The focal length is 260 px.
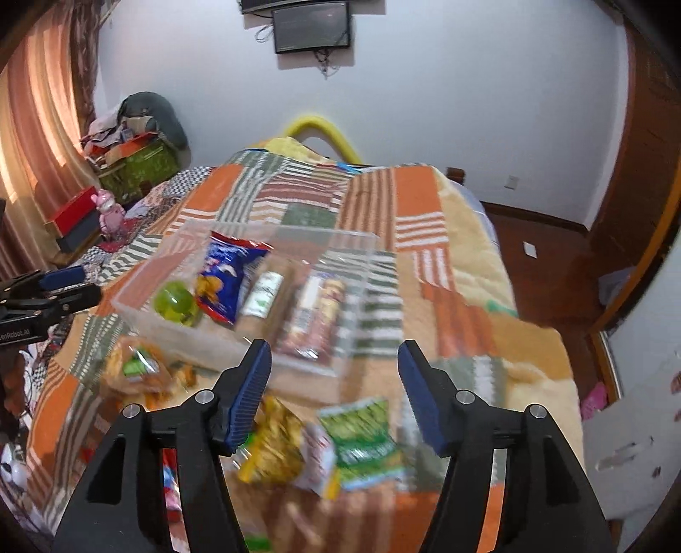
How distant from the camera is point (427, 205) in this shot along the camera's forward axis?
52.0 cm

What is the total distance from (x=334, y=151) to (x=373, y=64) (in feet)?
1.92

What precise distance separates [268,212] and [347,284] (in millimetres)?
310

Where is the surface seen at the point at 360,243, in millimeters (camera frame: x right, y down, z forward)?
(29, -42, 275)

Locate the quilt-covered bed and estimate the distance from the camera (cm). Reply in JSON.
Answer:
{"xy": [425, 199], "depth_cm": 53.1}

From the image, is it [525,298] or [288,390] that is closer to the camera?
[288,390]

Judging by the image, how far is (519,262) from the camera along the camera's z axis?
3.872 ft

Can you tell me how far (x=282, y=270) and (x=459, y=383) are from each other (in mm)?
217

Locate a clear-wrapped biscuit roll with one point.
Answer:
(321,310)

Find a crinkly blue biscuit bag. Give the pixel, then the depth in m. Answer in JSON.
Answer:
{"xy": [225, 277], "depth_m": 0.269}

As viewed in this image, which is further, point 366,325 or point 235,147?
point 235,147

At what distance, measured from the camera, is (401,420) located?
0.20 m

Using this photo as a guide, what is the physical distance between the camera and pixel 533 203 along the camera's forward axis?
1395 mm

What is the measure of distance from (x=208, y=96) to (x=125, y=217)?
36.52 inches

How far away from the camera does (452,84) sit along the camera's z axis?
39.49 inches

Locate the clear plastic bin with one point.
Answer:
(340,297)

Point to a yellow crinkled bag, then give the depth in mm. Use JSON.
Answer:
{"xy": [272, 443], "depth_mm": 150}

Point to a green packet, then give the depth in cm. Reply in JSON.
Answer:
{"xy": [365, 438], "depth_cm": 17.0}

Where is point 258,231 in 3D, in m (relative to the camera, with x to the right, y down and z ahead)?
(-0.087, -0.060, 0.298)

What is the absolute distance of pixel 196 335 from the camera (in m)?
0.18

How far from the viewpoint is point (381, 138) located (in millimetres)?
1331

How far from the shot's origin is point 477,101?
103.9 cm

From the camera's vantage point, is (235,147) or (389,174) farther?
(235,147)
